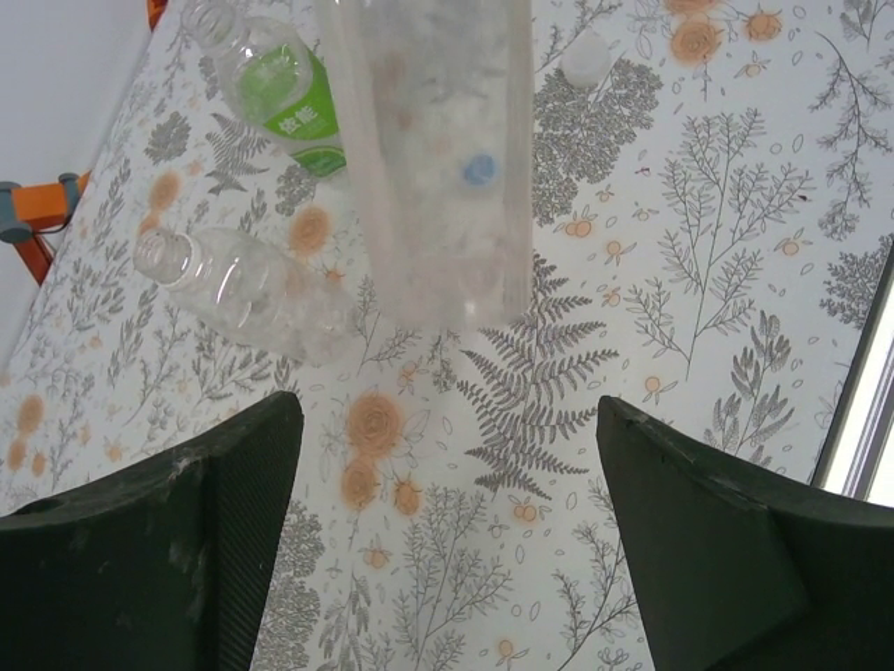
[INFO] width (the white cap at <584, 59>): 4 cm.
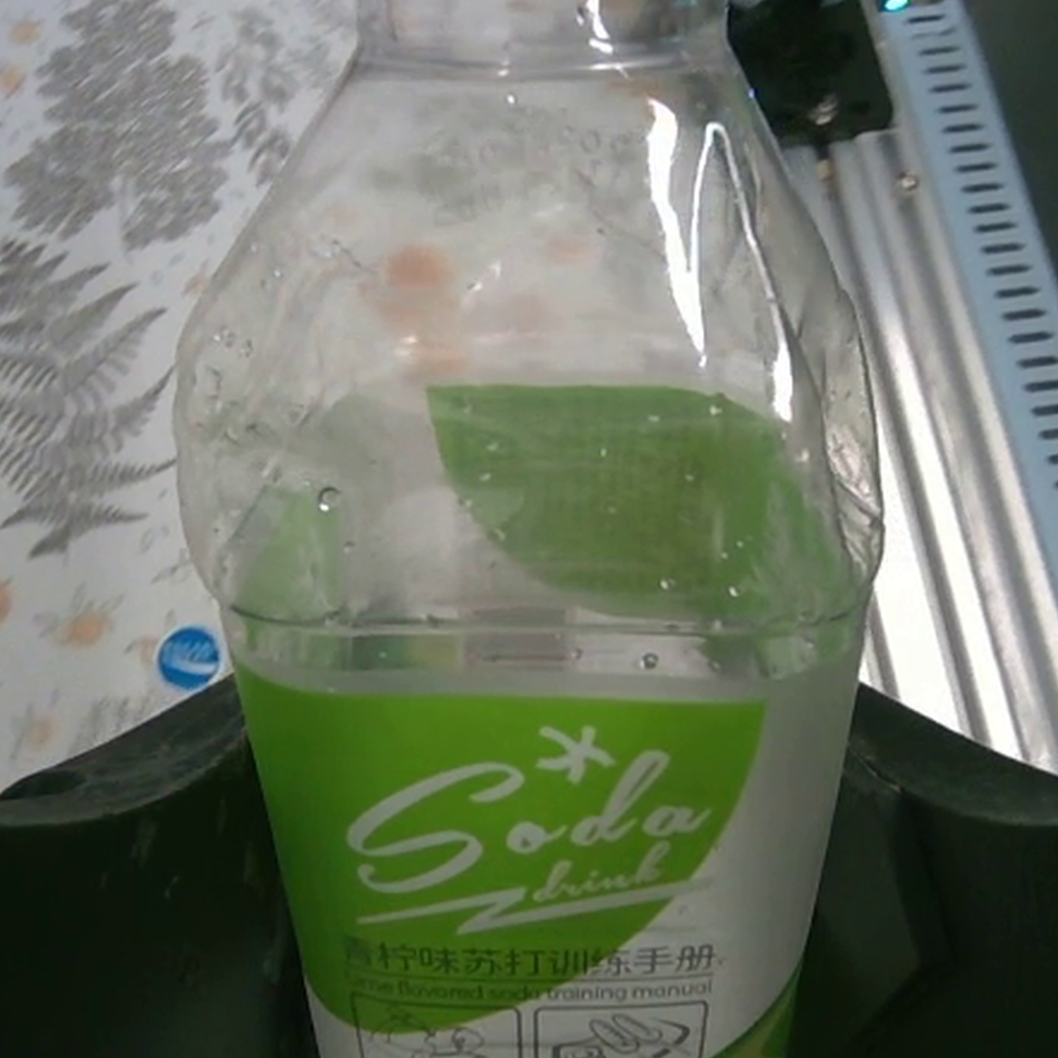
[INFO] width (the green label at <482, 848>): 4 cm.
